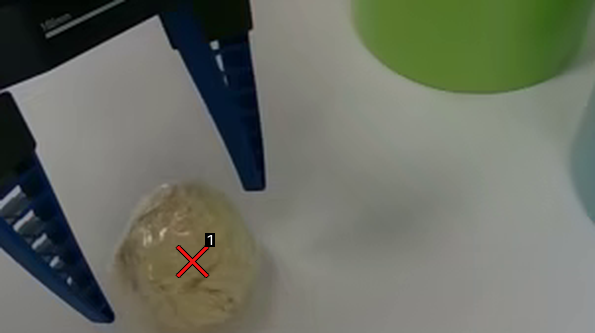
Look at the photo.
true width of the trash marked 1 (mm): 59
